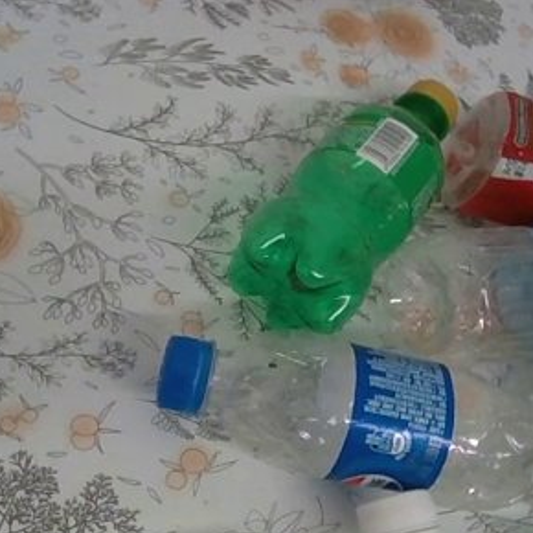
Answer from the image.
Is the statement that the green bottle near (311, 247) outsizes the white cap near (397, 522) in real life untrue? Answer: No.
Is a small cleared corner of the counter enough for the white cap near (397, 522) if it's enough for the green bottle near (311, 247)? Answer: Yes.
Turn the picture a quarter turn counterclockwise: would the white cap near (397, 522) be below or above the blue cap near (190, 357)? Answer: Above.
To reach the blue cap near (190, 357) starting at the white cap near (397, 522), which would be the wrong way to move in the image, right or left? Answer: Right.
